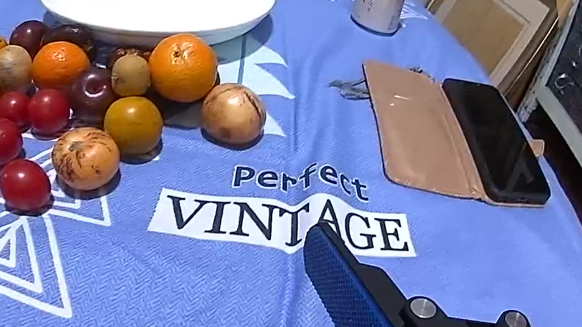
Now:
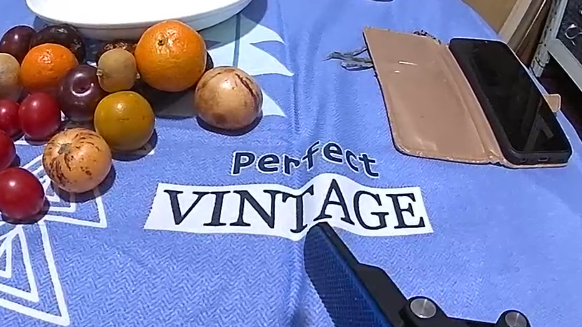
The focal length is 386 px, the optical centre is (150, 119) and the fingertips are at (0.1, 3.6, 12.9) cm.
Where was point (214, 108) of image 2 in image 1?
[221, 122]
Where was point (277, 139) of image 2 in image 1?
[277, 157]
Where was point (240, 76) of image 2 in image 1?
[248, 94]
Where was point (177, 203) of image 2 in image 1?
[179, 209]
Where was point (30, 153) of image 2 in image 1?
[36, 147]
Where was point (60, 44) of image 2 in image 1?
[74, 44]
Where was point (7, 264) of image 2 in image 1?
[11, 254]
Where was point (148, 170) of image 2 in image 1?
[153, 175]
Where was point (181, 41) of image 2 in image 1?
[196, 54]
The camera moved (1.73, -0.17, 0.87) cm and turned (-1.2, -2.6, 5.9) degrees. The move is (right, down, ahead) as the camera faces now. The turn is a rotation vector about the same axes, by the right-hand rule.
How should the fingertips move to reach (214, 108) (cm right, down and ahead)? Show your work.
Same point in image 1: (221, 122)
Lens distortion: small
With the camera's turn undone = (221, 122) rotated by (1.2, 2.6, -5.9) degrees = (239, 106)
Parallax in x = 239 - 214 = 25 px
Pixels from centre = 239 - 150 = 89 px
Depth = (focal length * move right - pixels from centre * move ahead) / parallax = (386 * 1.73 - 89 * 0.87) / 25 = (667.78 - 77.43) / 25 = 590.35 / 25 = 23.6 cm
Right of the camera = (x - centre x) * depth / focal length = (214 - 150) * 23.6 / 386 = 3.9 cm
Down from the camera = (y - centre y) * depth / focal length = (108 - 119) * 23.6 / 386 = -0.7 cm
Offset = (right, down, depth) - fingertips = (3.9, -0.7, 23.6) - (0.1, 3.6, 12.9) = (3.8, -4.3, 10.7) cm
Between the fingers? no
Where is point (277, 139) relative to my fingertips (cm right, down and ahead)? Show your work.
Same point in image 1: (277, 157)
Lens distortion: small
With the camera's turn undone = (277, 157) rotated by (1.2, 2.6, -5.9) degrees = (299, 135)
Parallax in x = 299 - 277 = 22 px
Pixels from centre = 299 - 150 = 149 px
Depth = (focal length * move right - pixels from centre * move ahead) / parallax = (386 * 1.73 - 149 * 0.87) / 22 = (667.78 - 129.63) / 22 = 538.15 / 22 = 24.5 cm
Right of the camera: about 8.4 cm
Down from the camera: about 1.3 cm
Offset = (right, down, depth) - fingertips = (8.4, 1.3, 24.5) - (0.1, 3.6, 12.9) = (8.3, -2.3, 11.6) cm
Between the fingers? no
